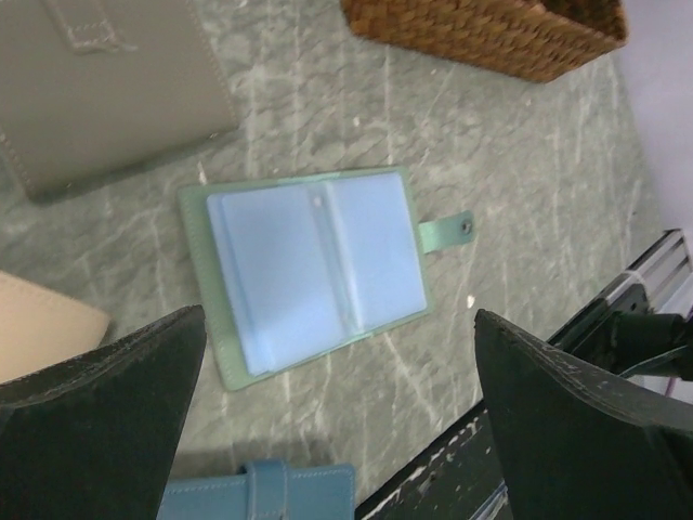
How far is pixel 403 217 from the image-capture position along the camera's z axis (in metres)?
0.316

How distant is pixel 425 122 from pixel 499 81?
0.397 ft

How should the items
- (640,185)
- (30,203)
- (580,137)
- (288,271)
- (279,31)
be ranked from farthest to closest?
1. (640,185)
2. (580,137)
3. (279,31)
4. (288,271)
5. (30,203)

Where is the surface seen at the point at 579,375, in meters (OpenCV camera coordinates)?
(0.045, 0.022, 0.089)

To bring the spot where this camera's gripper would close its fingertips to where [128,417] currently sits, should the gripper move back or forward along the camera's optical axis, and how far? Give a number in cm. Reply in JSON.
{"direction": "back", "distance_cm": 4.9}

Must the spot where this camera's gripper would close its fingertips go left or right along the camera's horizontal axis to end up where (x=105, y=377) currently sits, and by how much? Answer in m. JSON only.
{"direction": "left", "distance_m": 0.044}

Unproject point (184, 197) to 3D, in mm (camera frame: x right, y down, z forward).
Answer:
(-81, -31, 236)

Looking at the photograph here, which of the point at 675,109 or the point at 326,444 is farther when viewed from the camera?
the point at 675,109

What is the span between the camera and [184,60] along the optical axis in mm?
223

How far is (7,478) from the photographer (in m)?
0.066

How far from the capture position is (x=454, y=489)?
0.328 meters

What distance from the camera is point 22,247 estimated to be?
19.5 cm

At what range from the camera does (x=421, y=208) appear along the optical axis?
1.119 feet

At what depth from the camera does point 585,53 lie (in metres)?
0.401

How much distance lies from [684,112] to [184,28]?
65.8 cm

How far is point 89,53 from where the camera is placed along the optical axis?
197mm

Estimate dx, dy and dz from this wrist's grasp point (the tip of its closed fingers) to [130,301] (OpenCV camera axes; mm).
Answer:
(-97, 1, 68)

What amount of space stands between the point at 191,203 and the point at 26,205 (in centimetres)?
6.9

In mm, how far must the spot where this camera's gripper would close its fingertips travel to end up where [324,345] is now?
124

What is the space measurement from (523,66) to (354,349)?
0.975 feet

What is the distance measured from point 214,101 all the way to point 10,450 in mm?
199

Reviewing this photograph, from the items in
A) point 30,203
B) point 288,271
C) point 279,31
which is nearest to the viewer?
point 30,203

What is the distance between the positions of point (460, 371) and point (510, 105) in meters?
0.248

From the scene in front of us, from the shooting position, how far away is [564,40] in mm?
372

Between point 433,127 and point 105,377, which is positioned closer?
point 105,377

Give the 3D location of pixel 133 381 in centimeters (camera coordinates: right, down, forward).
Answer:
(-4.6, 2.7, 10.3)
